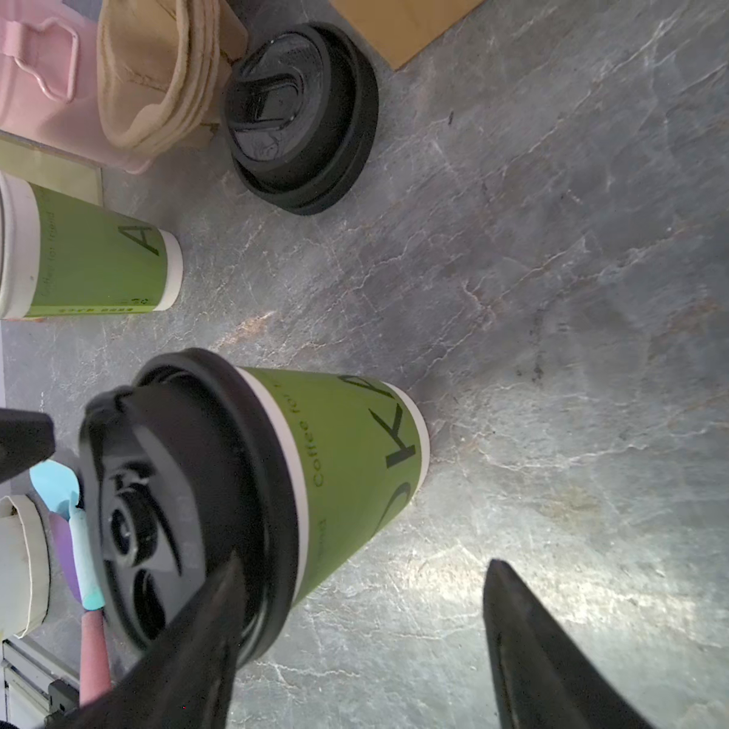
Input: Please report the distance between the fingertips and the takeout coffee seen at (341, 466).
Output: The takeout coffee seen at (341, 466) is located 1.4 inches from the end effector's fingertips.
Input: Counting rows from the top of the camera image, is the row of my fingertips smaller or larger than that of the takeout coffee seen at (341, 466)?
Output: The row number is larger for the fingertips.
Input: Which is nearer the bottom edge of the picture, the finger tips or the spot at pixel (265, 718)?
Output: The spot at pixel (265, 718) is closer to the bottom edge than the finger tips.
